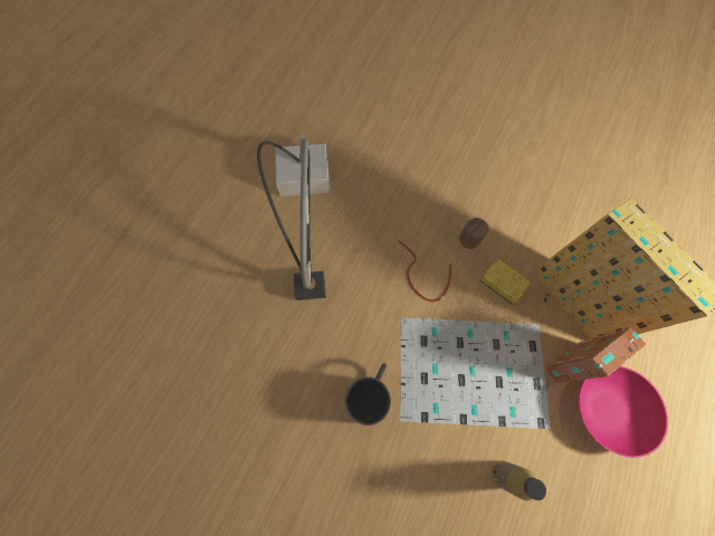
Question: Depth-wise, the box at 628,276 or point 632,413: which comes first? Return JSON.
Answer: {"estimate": "box at 628,276"}

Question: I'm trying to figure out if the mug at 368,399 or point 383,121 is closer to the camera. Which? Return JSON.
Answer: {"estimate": "mug at 368,399"}

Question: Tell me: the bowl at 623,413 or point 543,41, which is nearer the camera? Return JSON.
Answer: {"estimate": "bowl at 623,413"}

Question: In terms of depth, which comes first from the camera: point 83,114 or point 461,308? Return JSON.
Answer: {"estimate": "point 461,308"}

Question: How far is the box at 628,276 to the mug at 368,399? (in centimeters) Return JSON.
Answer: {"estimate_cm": 51.7}

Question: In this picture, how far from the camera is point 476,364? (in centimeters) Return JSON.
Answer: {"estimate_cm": 80.6}

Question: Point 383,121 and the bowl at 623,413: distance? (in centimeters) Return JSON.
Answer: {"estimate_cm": 85.8}

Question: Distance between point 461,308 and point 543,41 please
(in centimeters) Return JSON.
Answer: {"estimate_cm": 85.0}

